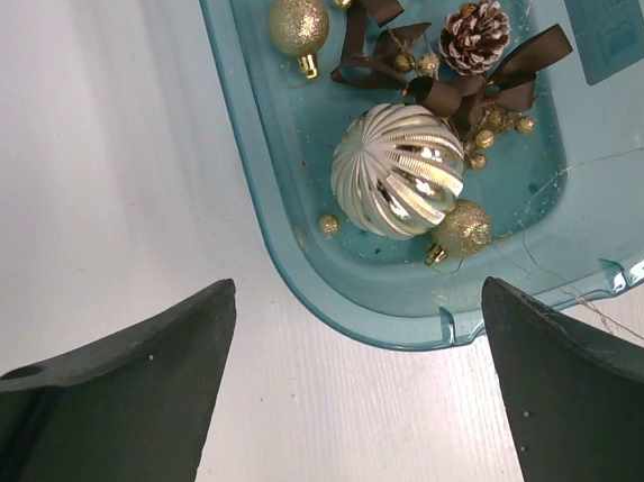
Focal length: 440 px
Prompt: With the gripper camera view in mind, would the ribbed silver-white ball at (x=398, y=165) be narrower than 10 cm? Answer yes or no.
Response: Yes.

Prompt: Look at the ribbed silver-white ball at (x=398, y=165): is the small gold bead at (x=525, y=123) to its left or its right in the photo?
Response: Right.

